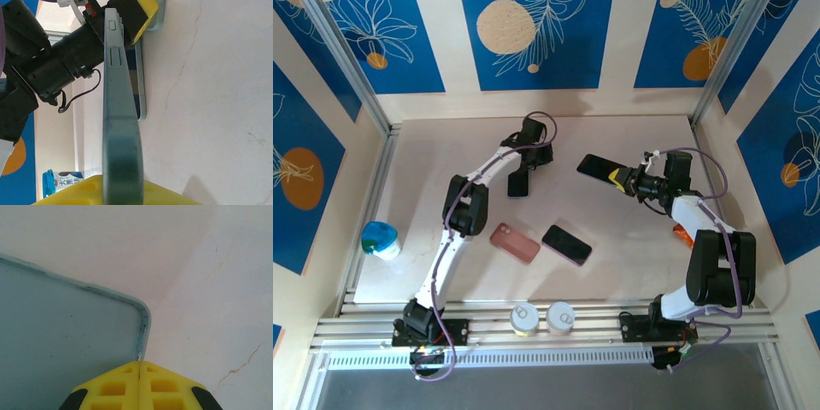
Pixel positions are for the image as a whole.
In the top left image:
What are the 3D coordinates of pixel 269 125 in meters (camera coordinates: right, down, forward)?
(0.112, 0.020, 0.207)

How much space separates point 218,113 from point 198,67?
5.9cm

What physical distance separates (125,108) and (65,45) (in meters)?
0.26

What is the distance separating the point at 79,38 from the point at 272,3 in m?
0.21

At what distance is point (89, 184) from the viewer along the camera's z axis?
82mm

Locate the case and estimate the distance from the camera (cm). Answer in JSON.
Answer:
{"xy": [144, 92], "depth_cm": 38.3}

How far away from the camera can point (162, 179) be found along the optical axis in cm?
34.5

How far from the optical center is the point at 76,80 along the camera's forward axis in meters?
0.78

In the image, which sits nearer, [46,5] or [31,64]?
[31,64]

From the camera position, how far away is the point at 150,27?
0.35 m

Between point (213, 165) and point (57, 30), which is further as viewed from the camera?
point (57, 30)

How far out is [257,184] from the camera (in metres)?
0.22

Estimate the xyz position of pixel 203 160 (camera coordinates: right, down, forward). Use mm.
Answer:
(76, 66, 273)

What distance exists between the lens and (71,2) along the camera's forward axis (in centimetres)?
30.7

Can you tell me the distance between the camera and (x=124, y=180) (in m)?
0.05

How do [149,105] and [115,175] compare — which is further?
[149,105]

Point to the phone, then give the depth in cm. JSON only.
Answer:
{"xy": [119, 134], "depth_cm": 5.7}

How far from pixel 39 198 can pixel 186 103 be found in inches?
28.55

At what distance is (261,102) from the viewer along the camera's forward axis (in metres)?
0.21
